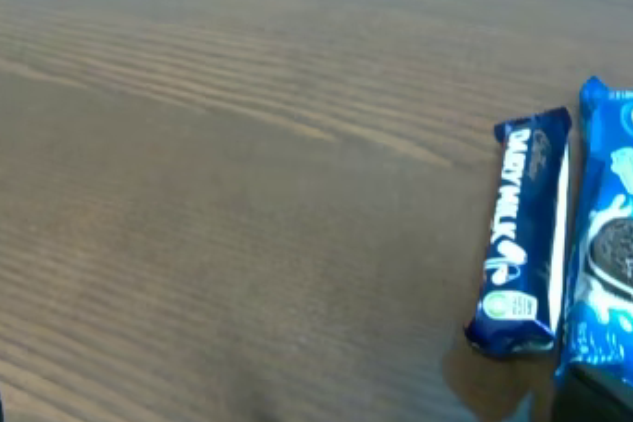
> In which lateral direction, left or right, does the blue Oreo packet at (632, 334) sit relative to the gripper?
right
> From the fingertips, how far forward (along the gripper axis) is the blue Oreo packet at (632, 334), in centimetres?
8.7
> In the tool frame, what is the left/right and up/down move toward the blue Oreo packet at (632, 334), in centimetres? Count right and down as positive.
(12.2, 6.2)
